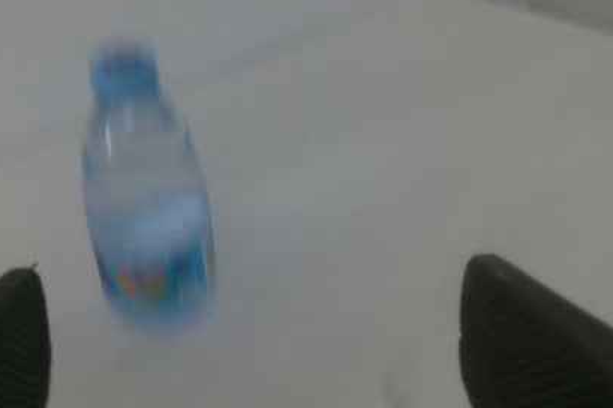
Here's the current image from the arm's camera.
Input: teleop check: sideways distance from claw to the bottle near column 159, row 275?
Output: Left: 41 mm
Input: Ignoring left-right and up-down, how far ahead of the fingers along the gripper's pointing direction is the blue cap near column 129, row 80?
Output: 198 mm
Input: Left/right offset of the blue cap near column 129, row 80 with respect to the end effector?
Output: Left: 50 mm
